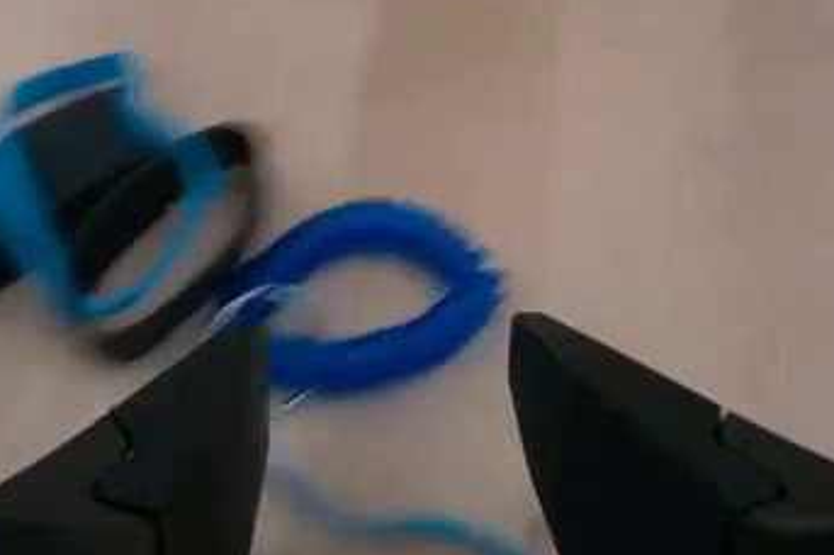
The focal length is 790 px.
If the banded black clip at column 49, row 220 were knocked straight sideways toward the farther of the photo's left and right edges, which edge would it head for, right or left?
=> right
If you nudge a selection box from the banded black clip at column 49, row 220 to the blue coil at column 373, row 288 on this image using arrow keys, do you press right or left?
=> right
